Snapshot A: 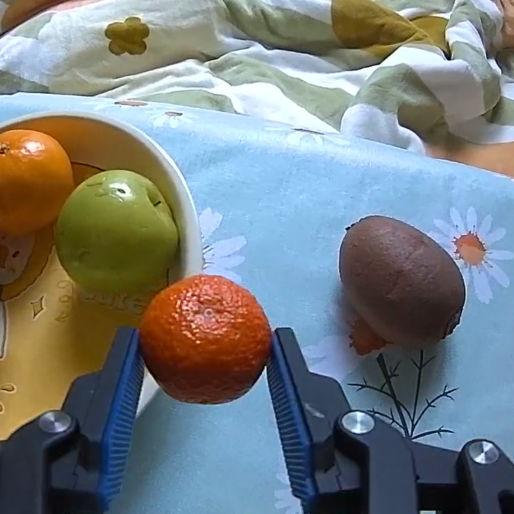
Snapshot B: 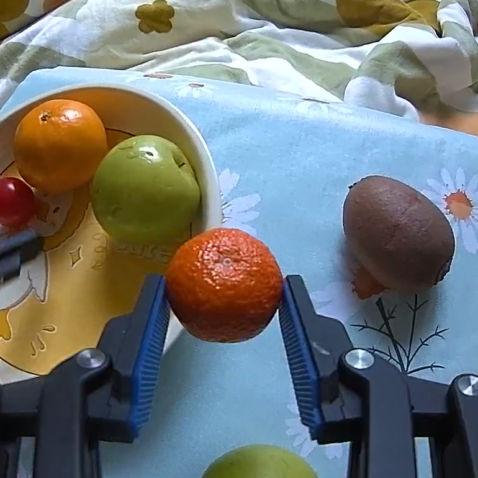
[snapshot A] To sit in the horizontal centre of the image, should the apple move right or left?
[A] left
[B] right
[B]

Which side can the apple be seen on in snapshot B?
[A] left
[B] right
[A]

